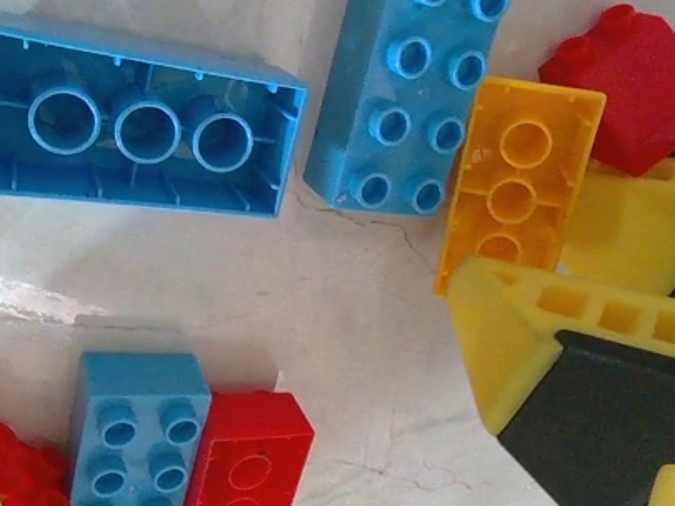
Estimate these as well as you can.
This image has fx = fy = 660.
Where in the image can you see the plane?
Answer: I don't see any plane in this image.
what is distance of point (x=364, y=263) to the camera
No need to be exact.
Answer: about 20 centimeters
